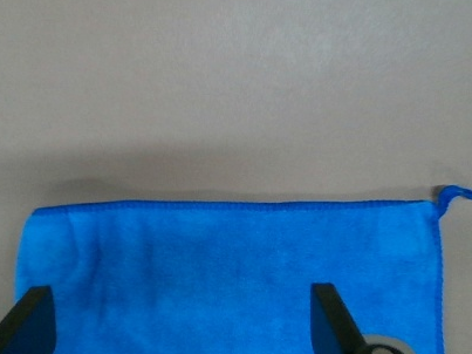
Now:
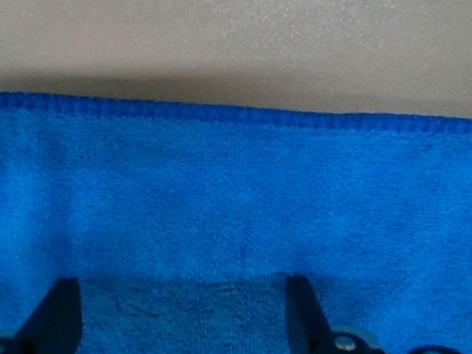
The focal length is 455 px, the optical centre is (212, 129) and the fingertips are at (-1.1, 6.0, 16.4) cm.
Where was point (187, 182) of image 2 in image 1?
[208, 239]
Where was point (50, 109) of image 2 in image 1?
[143, 207]
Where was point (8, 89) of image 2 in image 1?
[124, 199]
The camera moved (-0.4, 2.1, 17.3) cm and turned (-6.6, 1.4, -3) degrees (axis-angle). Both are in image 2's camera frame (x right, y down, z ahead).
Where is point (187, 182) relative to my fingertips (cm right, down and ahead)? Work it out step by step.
Match in image 1: (208, 239)
Lens distortion: small
Without the rotation = (208, 239) rotated by (6.6, -1.4, 3) degrees = (193, 184)
Parallax in x = 193 - 187 = 6 px, too small to triangulate
Estimated depth: about 14.7 cm
Right of the camera = (x - centre x) * depth / focal length = (187 - 212) * 14.7 / 455 = -0.8 cm
Down from the camera = (y - centre y) * depth / focal length = (182 - 129) * 14.7 / 455 = 1.7 cm
Offset = (right, down, depth) - fingertips = (-0.8, 1.7, 14.7) - (-1.1, 6.0, 16.4) = (0.3, -4.3, -1.7) cm
Between the fingers? no
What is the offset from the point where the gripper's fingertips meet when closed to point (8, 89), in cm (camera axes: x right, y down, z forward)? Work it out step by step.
Match in image 1: (124, 199)
Lens distortion: small
Without the rotation = (124, 199) rotated by (6.6, -1.4, 3) degrees = (111, 141)
Parallax in x = 111 - 8 = 103 px
Pixels from centre = 111 - 212 = -101 px
Depth = (focal length * move right - pixels from centre * move ahead) / parallax = (455 * (-0.4) - (-101) * 17.3) / 103 = (-182 - (-1747.3)) / 103 = 1565.3 / 103 = 15.2 cm
Right of the camera = (x - centre x) * depth / focal length = (8 - 212) * 15.2 / 455 = -6.8 cm
Down from the camera = (y - centre y) * depth / focal length = (89 - 129) * 15.2 / 455 = -1.3 cm
Offset = (right, down, depth) - fingertips = (-6.8, -1.3, 15.2) - (-1.1, 6.0, 16.4) = (-5.7, -7.3, -1.2) cm
Between the fingers? no
